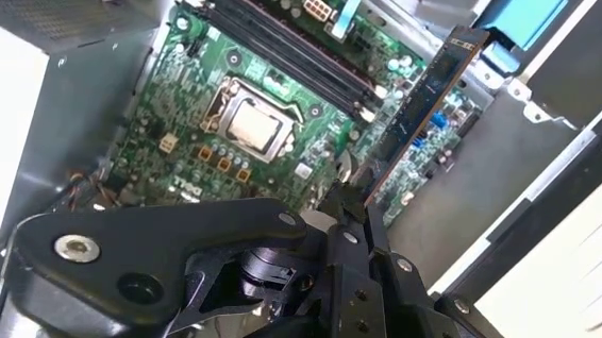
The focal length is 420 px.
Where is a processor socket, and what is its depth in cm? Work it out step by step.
Position in the image: (241, 115)
Edge pixels: (213, 100), (293, 140)
Size in pixels = √((293 - 213)² + (140 - 100)²) = 89 px
Actual size ≈ 7.2 cm
Distance from the camera = focal length × actual size / size in pixels = 420 × 7.2 / 89 = 34.0 cm
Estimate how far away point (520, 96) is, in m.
0.208
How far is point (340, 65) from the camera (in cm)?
32.4
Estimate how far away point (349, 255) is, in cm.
11.7
